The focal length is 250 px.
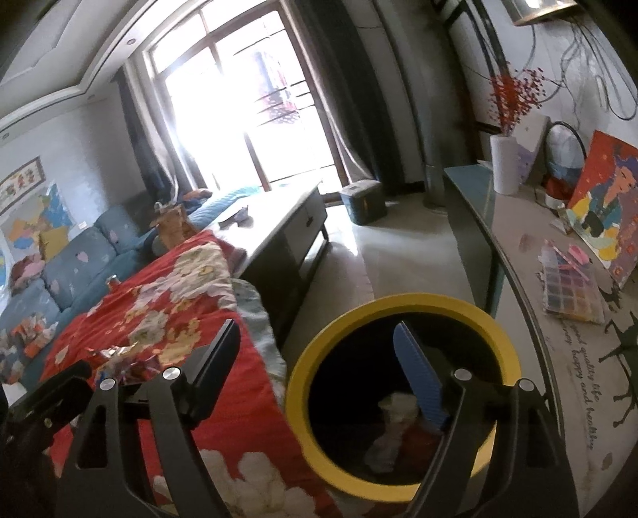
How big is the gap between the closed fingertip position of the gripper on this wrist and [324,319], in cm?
96.7

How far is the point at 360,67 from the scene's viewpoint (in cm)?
132.1

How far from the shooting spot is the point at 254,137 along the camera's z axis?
214.7cm

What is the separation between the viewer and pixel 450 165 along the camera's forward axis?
1.35 metres

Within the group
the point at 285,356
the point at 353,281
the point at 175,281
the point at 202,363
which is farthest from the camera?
the point at 353,281

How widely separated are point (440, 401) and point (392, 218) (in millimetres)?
1678

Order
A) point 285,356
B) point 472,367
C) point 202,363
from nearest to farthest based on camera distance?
point 202,363, point 472,367, point 285,356

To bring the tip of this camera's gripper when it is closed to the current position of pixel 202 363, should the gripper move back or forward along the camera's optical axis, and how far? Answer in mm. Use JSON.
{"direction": "back", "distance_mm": 50}

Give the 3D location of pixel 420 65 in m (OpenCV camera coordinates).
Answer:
(0.609, -1.163, 1.008)

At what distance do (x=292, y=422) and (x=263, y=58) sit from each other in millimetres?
2565

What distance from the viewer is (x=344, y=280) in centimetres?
126.1

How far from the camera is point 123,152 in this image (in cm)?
227.4

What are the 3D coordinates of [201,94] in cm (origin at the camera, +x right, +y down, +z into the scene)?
(-123.0, -177.2, 192.5)

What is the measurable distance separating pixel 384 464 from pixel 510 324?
15.56 inches

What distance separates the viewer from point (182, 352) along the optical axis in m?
0.28

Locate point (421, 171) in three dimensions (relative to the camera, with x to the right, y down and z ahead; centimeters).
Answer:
(81.7, -71.1, 171.8)

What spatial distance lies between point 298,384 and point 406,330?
0.21m

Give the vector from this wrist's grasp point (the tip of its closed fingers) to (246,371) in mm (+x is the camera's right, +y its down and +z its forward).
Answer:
(-74, 78, 99)

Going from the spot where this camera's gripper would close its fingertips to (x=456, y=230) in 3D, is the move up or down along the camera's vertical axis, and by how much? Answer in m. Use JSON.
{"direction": "up", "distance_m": 0.173}

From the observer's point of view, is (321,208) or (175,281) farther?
(321,208)

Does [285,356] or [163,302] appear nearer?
[163,302]

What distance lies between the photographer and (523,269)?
36.1 cm

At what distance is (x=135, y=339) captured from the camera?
1.105 feet

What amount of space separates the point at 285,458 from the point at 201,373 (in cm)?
14.3

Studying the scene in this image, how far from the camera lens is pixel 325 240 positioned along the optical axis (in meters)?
1.60

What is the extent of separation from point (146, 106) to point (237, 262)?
8.707ft

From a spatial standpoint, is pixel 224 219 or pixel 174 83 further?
pixel 174 83
